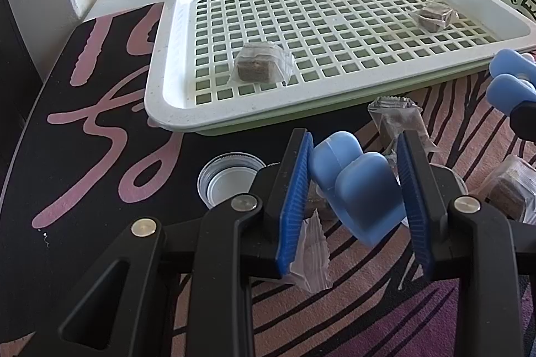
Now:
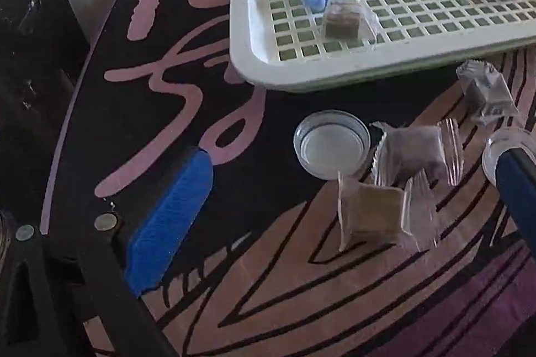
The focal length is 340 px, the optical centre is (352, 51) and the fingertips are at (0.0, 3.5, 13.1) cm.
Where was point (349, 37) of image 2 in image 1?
[260, 80]
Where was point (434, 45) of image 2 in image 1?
[344, 82]
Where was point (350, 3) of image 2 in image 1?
[263, 46]
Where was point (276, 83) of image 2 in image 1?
[179, 124]
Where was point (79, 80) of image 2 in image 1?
[26, 122]
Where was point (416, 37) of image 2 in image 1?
[331, 76]
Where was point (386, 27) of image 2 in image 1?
[302, 68]
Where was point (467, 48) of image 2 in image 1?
[380, 83]
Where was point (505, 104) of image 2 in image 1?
[420, 139]
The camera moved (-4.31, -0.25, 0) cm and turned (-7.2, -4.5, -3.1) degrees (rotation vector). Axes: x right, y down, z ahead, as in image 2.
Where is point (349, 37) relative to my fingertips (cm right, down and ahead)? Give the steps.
In image 1: (260, 80)
Lens distortion: small
Corrected for the turn = (260, 80) rotated by (7.2, 4.5, 3.1) degrees = (288, 33)
Parallax in x = 288 - 349 = -61 px
Pixels from centre = 288 - 352 = -64 px
Depth = (focal length * move right - pixels from centre * move ahead) / parallax = (340 * (-4.31) - (-64) * 0) / (-61) = (-1465.4 - 0) / (-61) = -1465.4 / (-61) = 24.0 cm
Right of the camera = (x - centre x) * depth / focal length = (349 - 352) * 24.0 / 340 = -0.2 cm
Down from the camera = (y - centre y) * depth / focal length = (37 - 51) * 24.0 / 340 = -1.0 cm
Offset = (right, down, depth) - fingertips = (-0.2, -1.0, 24.0) - (0.0, 3.5, 13.1) = (-0.2, -4.5, 10.9) cm
Would closing now pinch that exact spot? no
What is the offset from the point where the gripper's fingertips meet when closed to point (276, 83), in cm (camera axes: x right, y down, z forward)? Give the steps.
In image 1: (179, 124)
Lens distortion: too large to triangulate
Depth: about 17.5 cm
Right of the camera = (x - centre x) * depth / focal length = (276 - 352) * 17.5 / 340 = -3.9 cm
Down from the camera = (y - centre y) * depth / focal length = (83 - 51) * 17.5 / 340 = 1.6 cm
Offset = (right, down, depth) - fingertips = (-3.9, 1.6, 17.5) - (0.0, 3.5, 13.1) = (-3.9, -1.9, 4.4) cm
Would closing now pinch that exact spot? no
